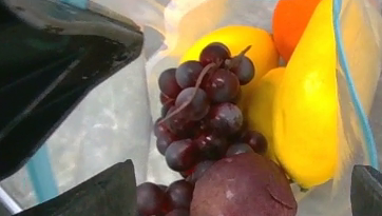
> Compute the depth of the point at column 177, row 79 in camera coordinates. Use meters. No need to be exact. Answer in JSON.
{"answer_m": 0.28}
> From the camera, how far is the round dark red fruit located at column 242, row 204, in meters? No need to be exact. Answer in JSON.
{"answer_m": 0.24}
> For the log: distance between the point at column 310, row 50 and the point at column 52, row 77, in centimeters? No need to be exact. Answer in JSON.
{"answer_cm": 15}
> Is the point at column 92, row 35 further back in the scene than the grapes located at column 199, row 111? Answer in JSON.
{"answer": false}
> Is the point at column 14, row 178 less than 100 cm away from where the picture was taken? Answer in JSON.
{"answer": true}
